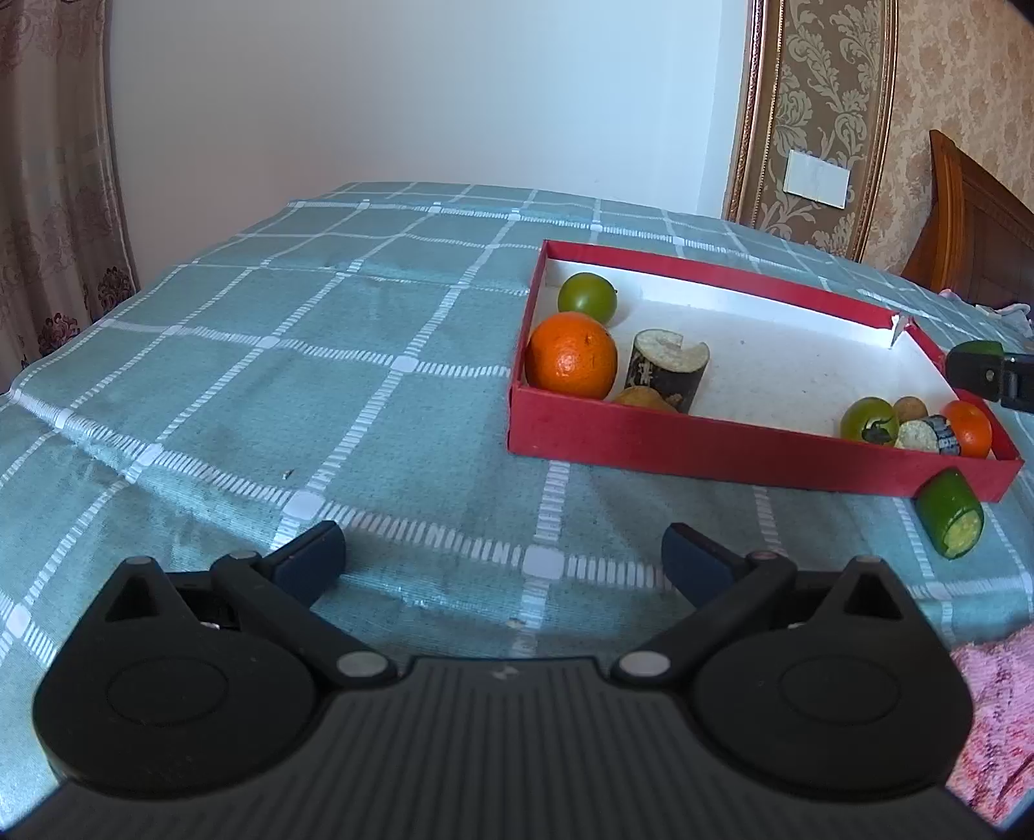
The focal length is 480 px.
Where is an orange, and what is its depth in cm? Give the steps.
Pixel: (569, 357)
Opposite edges: (528, 344), (617, 361)
Apparent size = sqrt((617 - 528)**2 + (361 - 344)**2) = 91 px
True size ~ 3.8 cm
Depth = focal length * true size / apparent size = 480 * 3.8 / 91 = 20.0 cm
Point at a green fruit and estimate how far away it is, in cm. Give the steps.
Pixel: (587, 293)
Opposite edges: (561, 287), (617, 304)
Apparent size = sqrt((617 - 561)**2 + (304 - 287)**2) = 59 px
True size ~ 3.4 cm
Depth = focal length * true size / apparent size = 480 * 3.4 / 59 = 27.7 cm
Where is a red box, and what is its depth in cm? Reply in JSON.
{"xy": [558, 427], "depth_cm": 18.1}
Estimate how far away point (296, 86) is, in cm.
64.9
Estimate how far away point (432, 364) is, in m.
0.249
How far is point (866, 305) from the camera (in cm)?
30.4
